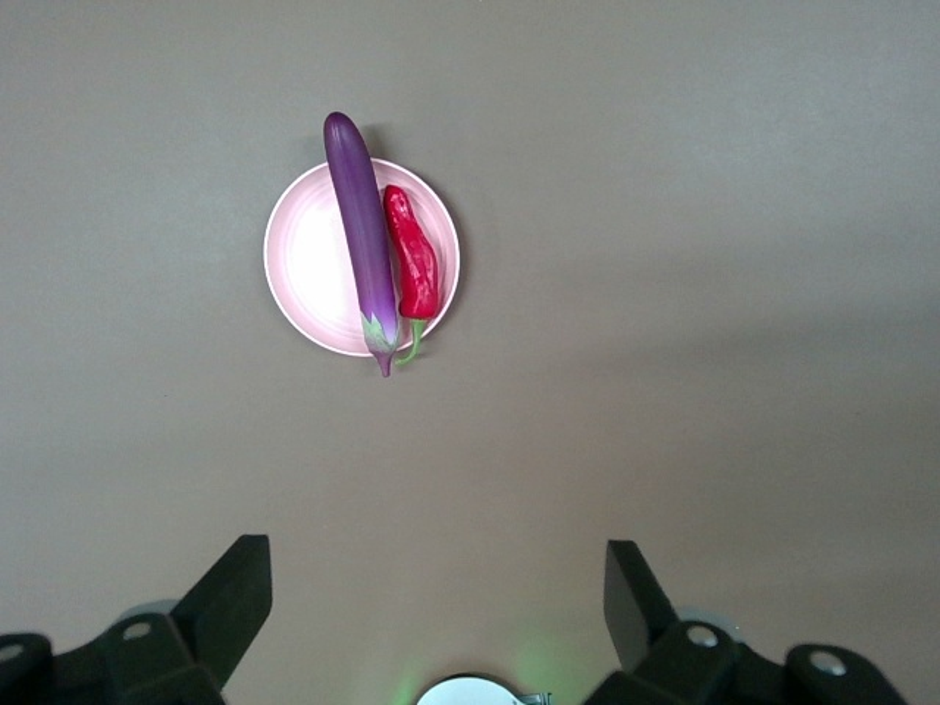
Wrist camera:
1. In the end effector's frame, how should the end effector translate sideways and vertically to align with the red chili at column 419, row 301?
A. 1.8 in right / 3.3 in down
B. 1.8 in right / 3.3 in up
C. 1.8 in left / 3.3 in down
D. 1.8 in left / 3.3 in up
D. 1.8 in left / 3.3 in up
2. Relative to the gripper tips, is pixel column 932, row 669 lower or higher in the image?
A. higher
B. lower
B. lower
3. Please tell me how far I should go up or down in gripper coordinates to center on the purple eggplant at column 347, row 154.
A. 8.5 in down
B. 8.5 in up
B. 8.5 in up
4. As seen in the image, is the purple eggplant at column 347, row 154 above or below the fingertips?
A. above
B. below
A. above
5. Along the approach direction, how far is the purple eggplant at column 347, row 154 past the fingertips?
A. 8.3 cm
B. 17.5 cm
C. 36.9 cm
C. 36.9 cm
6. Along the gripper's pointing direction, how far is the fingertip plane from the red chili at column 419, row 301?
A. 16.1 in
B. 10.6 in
A. 16.1 in
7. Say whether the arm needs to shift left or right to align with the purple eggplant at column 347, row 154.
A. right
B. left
B. left
